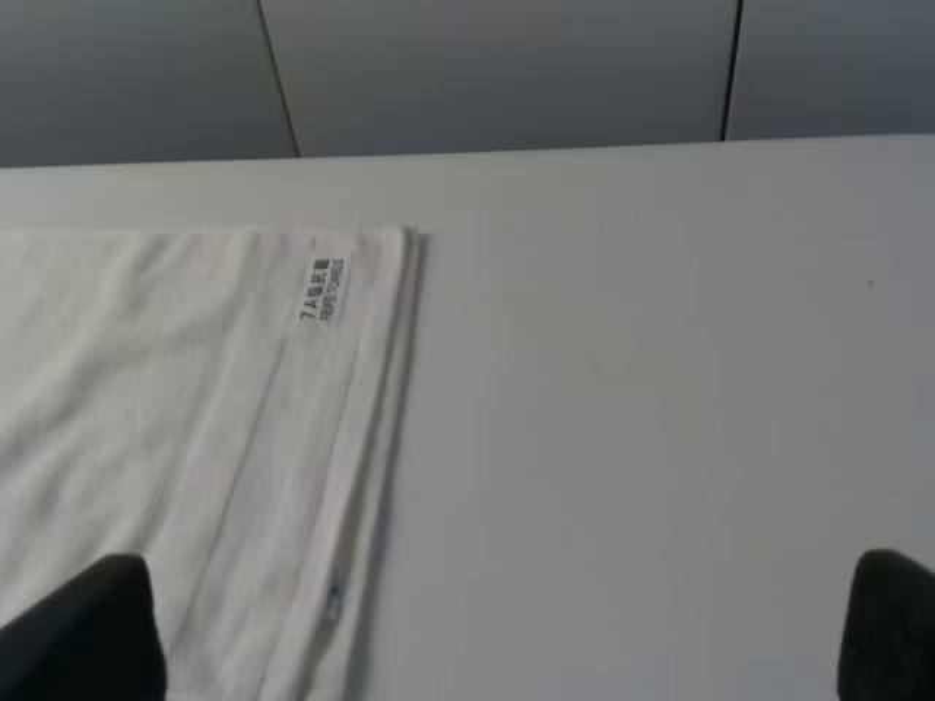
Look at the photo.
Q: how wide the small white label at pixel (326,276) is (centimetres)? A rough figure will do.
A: 3
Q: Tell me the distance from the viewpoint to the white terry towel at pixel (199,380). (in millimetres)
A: 528
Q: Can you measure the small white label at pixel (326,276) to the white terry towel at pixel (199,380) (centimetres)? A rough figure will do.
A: 11
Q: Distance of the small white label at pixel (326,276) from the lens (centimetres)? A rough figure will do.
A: 58
